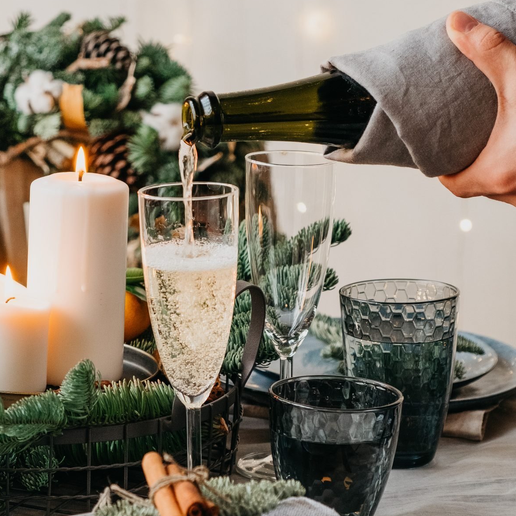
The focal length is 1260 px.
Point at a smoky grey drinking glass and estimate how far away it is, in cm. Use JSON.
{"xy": [404, 353], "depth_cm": 80.6}
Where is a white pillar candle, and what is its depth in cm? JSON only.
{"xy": [81, 268], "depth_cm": 75.8}
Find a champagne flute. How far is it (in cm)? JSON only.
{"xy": [287, 251], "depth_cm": 79.9}
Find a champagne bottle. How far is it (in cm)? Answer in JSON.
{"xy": [282, 112], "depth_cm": 88.0}
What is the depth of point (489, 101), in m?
0.790
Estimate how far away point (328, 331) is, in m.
0.974
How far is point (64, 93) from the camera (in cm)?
111.8
